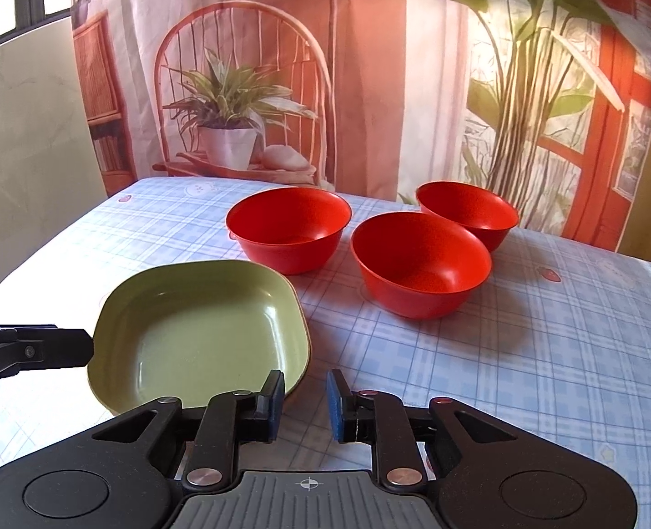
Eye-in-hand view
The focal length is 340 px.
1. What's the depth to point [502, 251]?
About 36.6 centimeters
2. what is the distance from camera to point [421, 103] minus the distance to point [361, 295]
About 15.8 centimeters
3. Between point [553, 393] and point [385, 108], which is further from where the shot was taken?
Point [385, 108]
